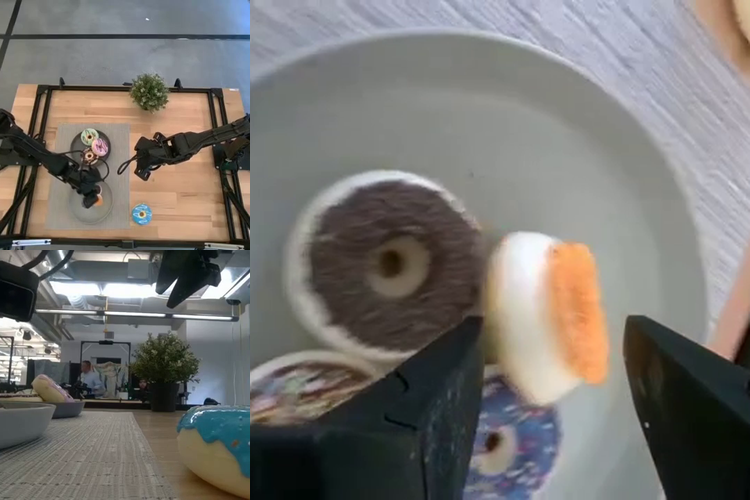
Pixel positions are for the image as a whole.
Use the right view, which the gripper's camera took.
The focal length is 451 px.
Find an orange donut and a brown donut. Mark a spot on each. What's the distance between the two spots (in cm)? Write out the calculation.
Orange donut: pixel (545, 313), depth ≈ 11.7 cm
Brown donut: pixel (382, 264), depth ≈ 11.3 cm
Difference across the image ≈ 4.3 cm
Depth difference = 11.7 - 11.3 = 0.4 cm
Straight-line distance = sqrt(difference across the image^2 + depth difference^2) = sqrt(4.3^2 + 0.4^2) = 4.3 cm
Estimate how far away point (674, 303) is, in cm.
18.0
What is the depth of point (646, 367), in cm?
8.7
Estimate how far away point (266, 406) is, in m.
0.104
